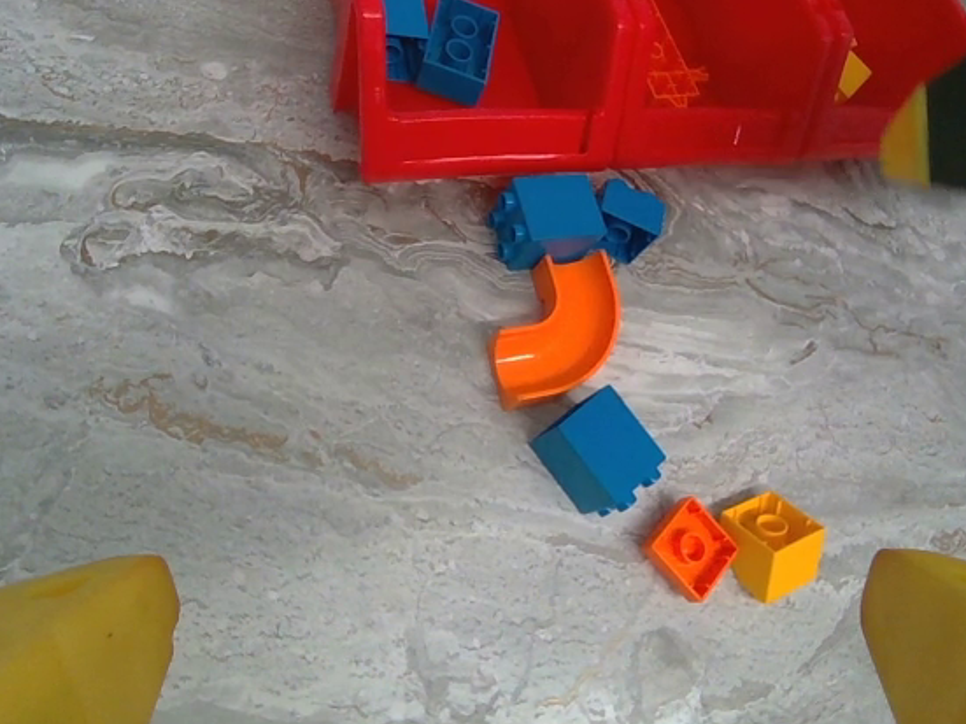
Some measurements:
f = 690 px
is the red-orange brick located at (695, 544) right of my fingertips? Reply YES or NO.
YES
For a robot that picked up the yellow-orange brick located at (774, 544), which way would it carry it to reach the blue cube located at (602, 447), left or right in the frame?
left
